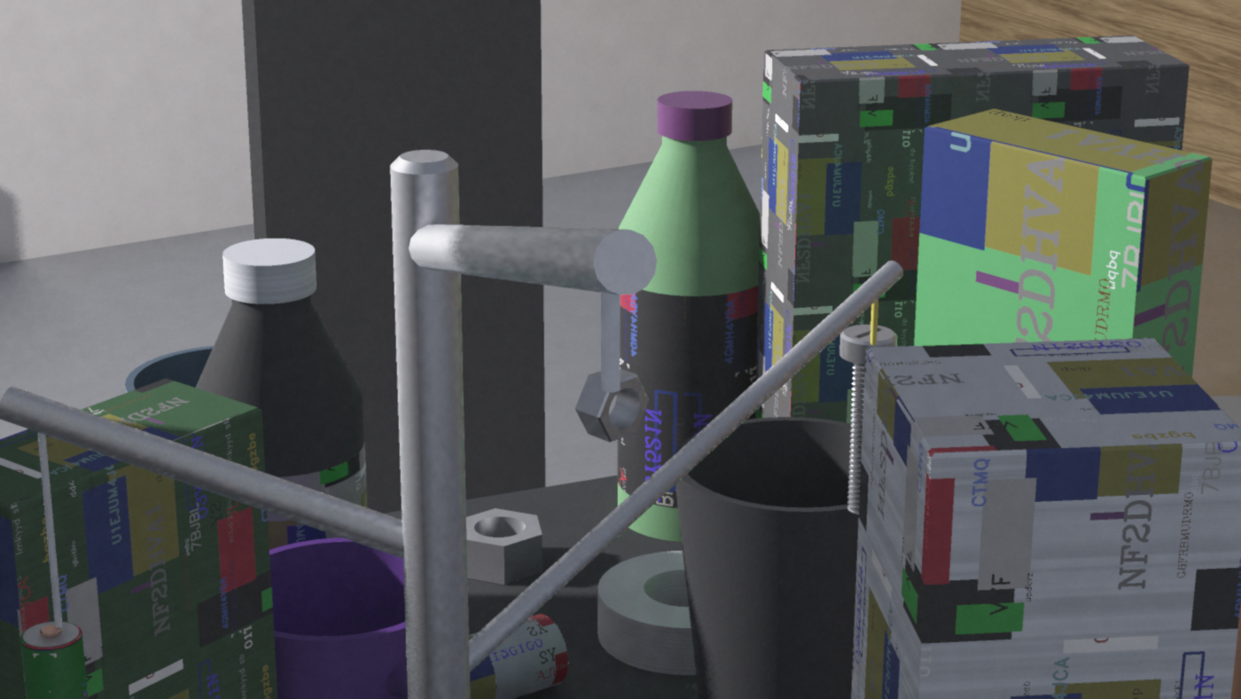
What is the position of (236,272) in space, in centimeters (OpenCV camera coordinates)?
(-12.5, -2.5, 74.5)

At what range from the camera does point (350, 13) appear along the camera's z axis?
2128 mm

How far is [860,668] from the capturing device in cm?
56.6

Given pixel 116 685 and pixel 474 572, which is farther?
pixel 474 572

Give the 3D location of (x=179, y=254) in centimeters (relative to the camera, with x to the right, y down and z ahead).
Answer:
(-77.3, -16.7, 402.2)

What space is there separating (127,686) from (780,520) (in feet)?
0.681

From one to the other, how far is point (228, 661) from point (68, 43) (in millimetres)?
3428

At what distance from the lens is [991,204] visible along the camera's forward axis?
2.585 ft

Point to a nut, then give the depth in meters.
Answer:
[622,412], 0.353 meters

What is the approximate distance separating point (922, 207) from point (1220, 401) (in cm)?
13.3

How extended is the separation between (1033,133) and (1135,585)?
12.61 inches

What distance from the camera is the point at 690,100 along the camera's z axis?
91.1 centimetres

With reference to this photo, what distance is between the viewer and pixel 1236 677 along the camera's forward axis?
69.3 cm

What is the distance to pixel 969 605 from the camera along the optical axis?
497 mm

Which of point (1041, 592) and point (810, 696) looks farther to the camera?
point (810, 696)

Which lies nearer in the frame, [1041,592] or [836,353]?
[1041,592]

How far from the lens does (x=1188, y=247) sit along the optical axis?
767 mm

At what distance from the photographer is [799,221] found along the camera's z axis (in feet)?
2.805
